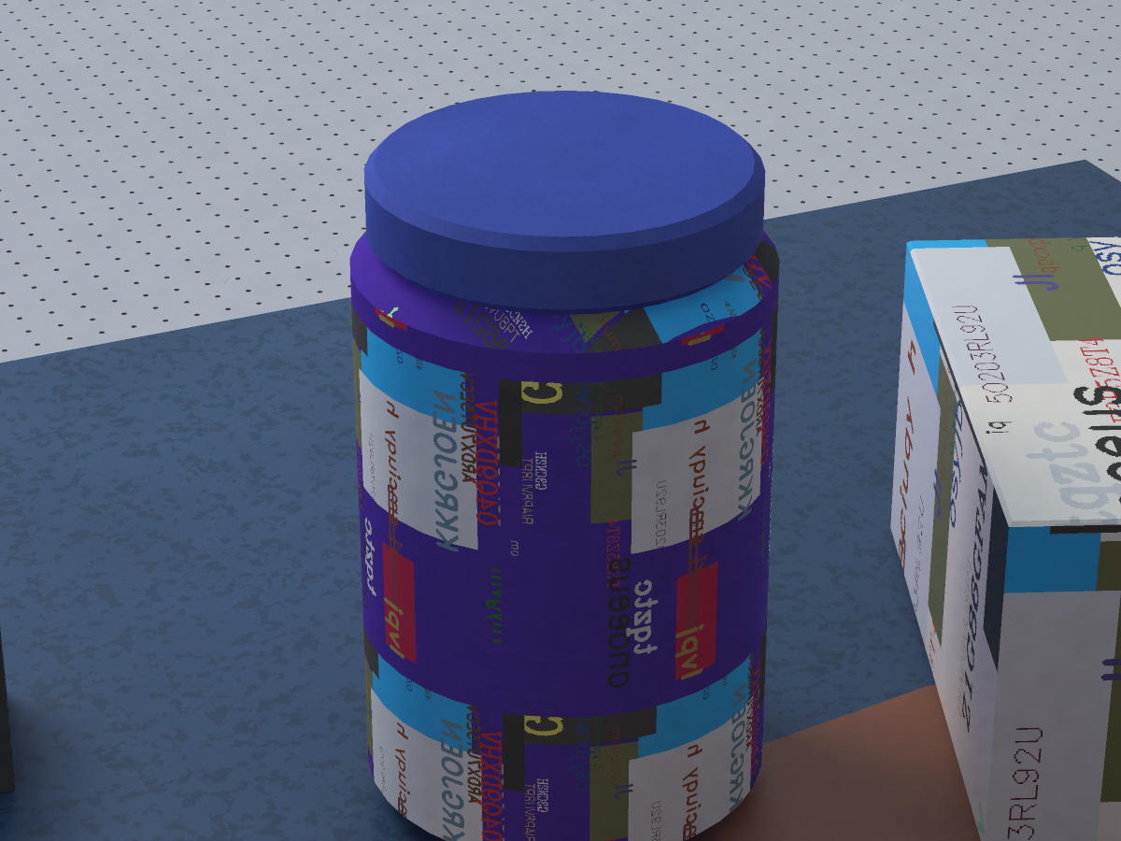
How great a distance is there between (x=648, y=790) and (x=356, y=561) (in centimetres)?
14.0

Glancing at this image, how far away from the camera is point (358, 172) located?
2976mm

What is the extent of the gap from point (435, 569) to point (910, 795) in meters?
0.117

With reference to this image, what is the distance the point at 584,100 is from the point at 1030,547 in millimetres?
120

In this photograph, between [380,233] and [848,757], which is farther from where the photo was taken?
[848,757]

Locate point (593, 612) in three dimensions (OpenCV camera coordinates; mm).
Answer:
(6, 35, 549)

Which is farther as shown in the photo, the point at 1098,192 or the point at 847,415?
the point at 1098,192

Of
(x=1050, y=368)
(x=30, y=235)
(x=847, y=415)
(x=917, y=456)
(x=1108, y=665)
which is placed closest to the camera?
(x=1108, y=665)

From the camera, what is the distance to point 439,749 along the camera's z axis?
0.572m

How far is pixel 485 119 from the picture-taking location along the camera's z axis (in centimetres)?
56.8

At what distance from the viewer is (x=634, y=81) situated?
3.196 metres

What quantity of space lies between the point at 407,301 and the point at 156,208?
2.394m

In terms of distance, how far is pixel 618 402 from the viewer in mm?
530

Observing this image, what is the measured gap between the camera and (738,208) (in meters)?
0.534

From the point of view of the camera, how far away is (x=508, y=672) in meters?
0.556

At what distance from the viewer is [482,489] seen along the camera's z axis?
540mm

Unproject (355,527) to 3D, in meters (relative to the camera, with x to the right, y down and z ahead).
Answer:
(-0.048, 0.025, 0.703)

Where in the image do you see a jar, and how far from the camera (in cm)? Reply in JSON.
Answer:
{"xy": [564, 466], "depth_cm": 53.4}
